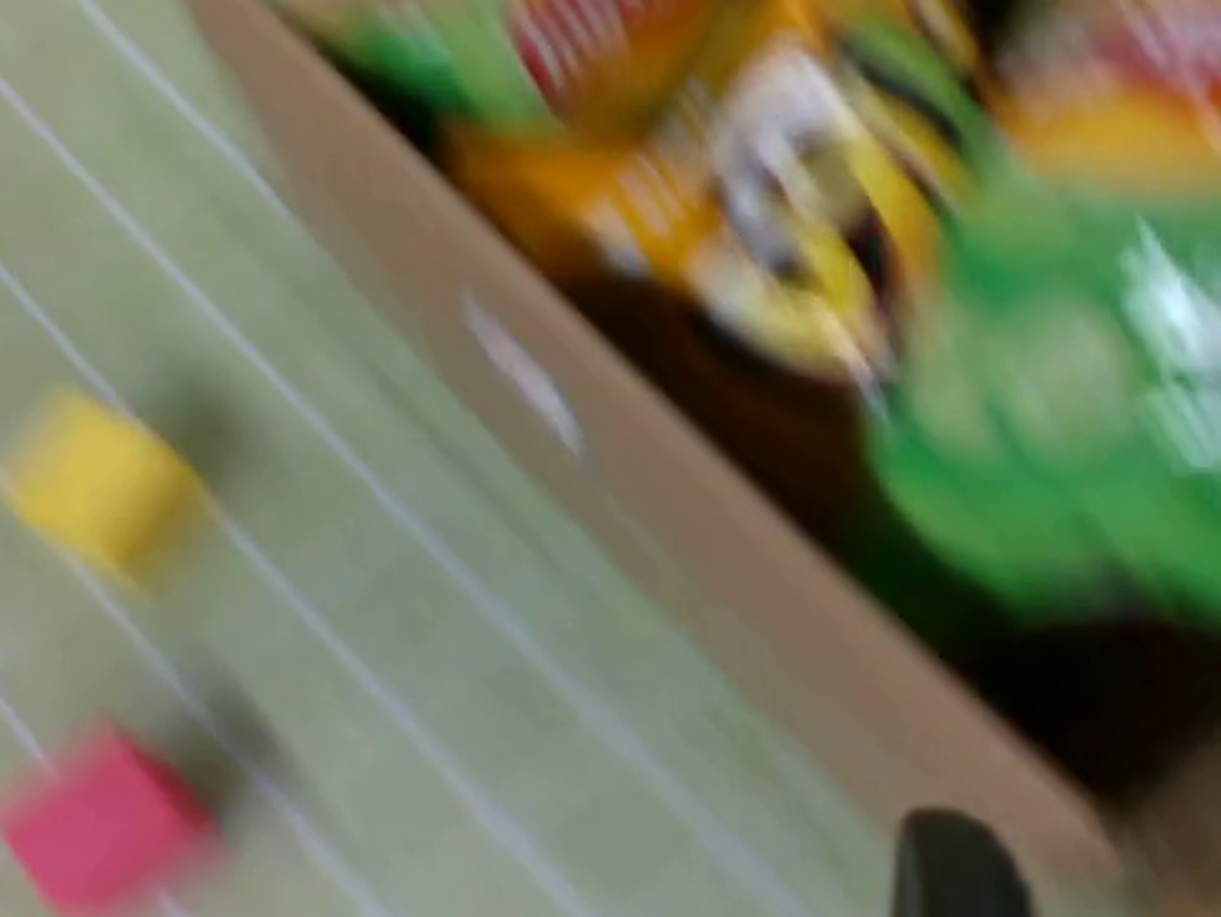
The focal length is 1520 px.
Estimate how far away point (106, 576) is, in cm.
44.0
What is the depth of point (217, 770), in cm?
41.8
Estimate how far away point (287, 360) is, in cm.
46.3
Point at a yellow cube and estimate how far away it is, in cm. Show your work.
Position in the image: (96, 483)
Edge pixels: (55, 545), (143, 425)
Span in pixels = sqrt((143 - 55)**2 + (545 - 425)**2) = 149 px
Physical span ~ 4.0 cm
Distance from the camera = focal length * physical span / span in pixels = 1520 * 4.0 / 149 = 40.8 cm
